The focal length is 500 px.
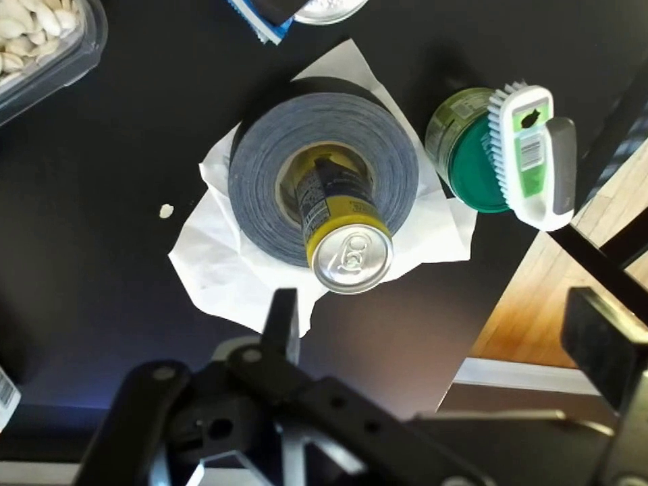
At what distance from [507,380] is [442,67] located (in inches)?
71.24

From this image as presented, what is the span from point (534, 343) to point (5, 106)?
1.944 metres

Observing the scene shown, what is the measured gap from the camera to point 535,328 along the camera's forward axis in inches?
72.95

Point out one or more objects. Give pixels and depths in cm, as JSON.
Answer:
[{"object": "green-lidded jar", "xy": [479, 163], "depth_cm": 37.4}, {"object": "tape roll", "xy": [264, 182], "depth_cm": 39.2}, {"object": "white brush", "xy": [532, 163], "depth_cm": 34.9}, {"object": "can", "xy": [343, 213], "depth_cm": 31.0}]

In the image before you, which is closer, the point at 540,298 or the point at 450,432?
the point at 450,432

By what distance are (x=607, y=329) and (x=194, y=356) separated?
0.474 metres

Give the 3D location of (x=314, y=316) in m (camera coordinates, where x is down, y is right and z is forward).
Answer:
(0.079, -0.010, 0.535)

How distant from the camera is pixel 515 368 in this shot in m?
1.976

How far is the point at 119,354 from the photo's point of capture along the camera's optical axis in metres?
0.525

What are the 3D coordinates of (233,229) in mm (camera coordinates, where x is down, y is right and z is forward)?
(-12, -82, 454)

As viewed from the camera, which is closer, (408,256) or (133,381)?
(133,381)

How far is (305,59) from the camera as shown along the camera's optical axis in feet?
1.273

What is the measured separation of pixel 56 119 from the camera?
0.391 m

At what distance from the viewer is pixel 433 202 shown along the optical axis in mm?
462

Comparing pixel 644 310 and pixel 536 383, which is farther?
pixel 536 383

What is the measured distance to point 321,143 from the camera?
0.374 metres

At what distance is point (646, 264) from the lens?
1.660 m

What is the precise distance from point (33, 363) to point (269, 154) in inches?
13.73
